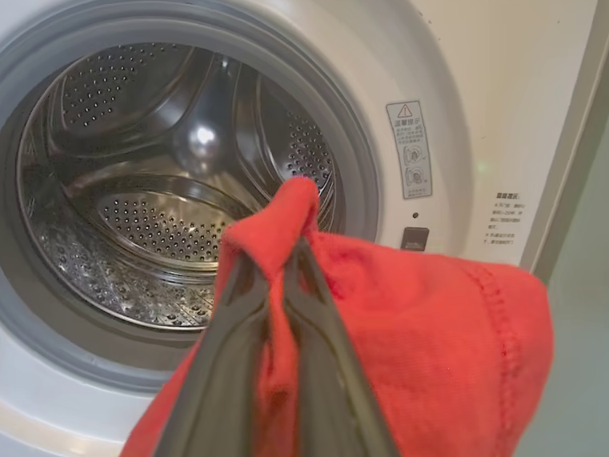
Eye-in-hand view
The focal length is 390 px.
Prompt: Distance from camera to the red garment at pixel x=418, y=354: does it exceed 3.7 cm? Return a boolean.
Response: True

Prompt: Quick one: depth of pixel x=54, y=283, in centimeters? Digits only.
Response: 36.3

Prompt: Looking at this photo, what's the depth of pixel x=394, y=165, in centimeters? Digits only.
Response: 31.1

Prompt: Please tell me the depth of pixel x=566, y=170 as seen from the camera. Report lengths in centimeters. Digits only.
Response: 32.4

